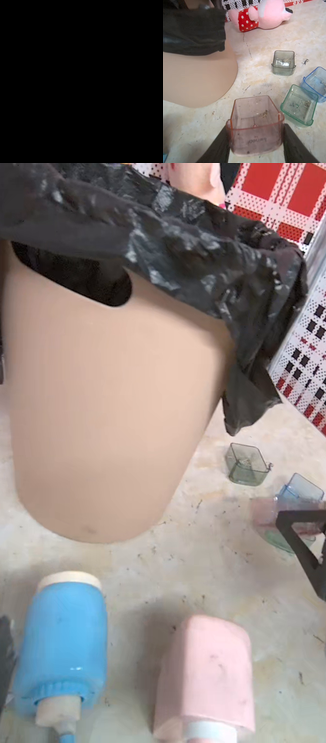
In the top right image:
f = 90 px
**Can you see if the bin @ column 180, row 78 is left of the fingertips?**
yes

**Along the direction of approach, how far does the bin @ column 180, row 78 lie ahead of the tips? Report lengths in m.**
0.065

